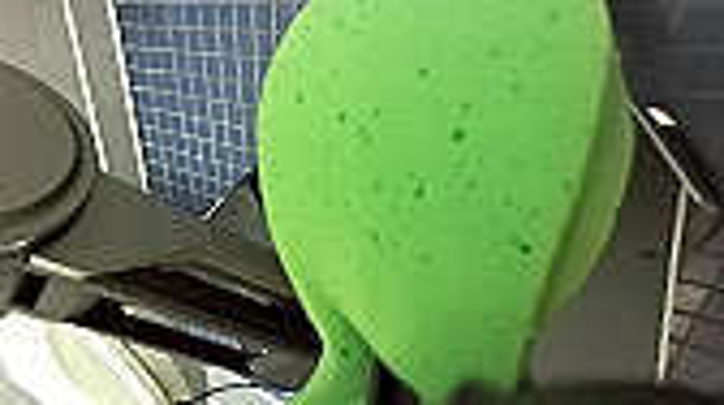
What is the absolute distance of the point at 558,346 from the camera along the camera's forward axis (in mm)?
351

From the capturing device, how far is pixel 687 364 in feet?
1.91

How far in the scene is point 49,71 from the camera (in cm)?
92.3

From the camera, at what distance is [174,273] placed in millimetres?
298

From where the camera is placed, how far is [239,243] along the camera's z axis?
0.33 meters

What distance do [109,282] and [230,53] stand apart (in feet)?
2.35

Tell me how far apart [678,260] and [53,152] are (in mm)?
450

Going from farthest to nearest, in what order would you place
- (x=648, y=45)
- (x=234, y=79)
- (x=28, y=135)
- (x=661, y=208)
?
(x=234, y=79)
(x=648, y=45)
(x=661, y=208)
(x=28, y=135)

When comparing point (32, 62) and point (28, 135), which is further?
point (32, 62)

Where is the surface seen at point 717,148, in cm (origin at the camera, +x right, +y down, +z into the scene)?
(48.7, -7.6, 49.7)

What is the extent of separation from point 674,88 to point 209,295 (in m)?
0.62

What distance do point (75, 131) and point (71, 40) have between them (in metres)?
0.96

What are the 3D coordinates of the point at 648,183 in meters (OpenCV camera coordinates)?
(0.227, -0.017, 0.286)

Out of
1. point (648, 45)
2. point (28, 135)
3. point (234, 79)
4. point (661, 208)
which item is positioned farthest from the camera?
point (234, 79)

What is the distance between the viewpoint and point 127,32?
39.47 inches

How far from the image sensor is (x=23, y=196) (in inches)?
8.40

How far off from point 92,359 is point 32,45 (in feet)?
2.45

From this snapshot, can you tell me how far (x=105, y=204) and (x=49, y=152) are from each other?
53mm

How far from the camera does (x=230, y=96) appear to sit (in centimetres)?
89.4

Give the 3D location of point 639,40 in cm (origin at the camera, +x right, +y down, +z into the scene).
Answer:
(38.3, -21.9, 49.6)

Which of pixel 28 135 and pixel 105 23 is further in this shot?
pixel 105 23

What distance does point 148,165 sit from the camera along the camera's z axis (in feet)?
3.81

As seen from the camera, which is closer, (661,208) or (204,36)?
(661,208)
